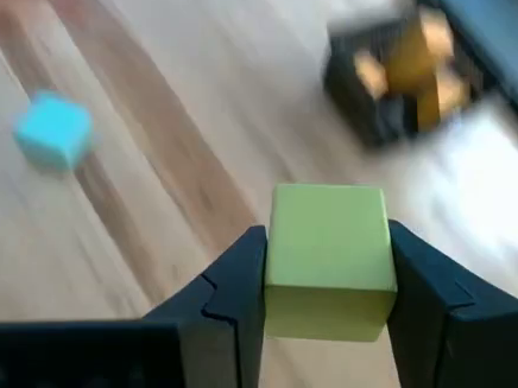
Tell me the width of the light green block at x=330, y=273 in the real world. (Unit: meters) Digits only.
0.028
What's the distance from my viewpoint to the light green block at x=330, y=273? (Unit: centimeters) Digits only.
8.5
